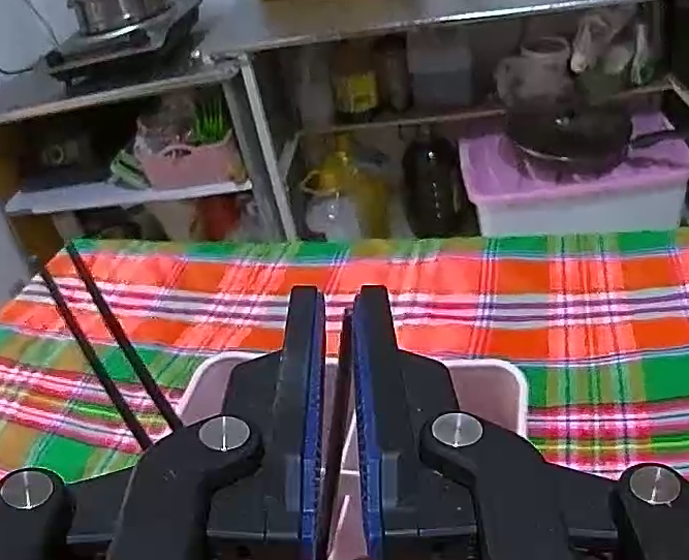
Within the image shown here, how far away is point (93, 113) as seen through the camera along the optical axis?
147.0 centimetres

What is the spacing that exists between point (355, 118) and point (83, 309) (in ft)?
3.621

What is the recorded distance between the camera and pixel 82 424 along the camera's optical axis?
1.497 feet

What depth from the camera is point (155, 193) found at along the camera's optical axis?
4.576 ft

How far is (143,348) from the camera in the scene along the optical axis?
0.524m

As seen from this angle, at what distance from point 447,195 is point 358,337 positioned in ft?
5.326

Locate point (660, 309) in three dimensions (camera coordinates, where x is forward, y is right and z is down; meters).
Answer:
(0.453, 0.244, 0.032)

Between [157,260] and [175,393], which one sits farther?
[157,260]

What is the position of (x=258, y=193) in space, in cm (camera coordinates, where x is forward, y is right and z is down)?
(138.4, -18.9, -18.8)

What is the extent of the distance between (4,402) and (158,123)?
3.240 ft

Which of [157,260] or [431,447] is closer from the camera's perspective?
[431,447]

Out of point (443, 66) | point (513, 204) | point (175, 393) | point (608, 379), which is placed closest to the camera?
point (608, 379)

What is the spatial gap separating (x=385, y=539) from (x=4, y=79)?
1.718m

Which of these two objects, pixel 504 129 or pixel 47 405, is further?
pixel 504 129

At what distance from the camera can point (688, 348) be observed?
0.402m

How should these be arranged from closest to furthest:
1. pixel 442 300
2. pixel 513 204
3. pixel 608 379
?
pixel 608 379, pixel 442 300, pixel 513 204

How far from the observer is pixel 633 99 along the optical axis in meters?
1.431

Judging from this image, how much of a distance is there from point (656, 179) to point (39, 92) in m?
1.416

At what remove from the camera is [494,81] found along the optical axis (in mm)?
1525

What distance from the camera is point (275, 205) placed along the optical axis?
1416mm

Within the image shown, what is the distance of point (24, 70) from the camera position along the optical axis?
147.6 centimetres

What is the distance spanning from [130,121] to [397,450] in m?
1.545

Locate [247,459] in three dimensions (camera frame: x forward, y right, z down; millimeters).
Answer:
(80, -12, 24)
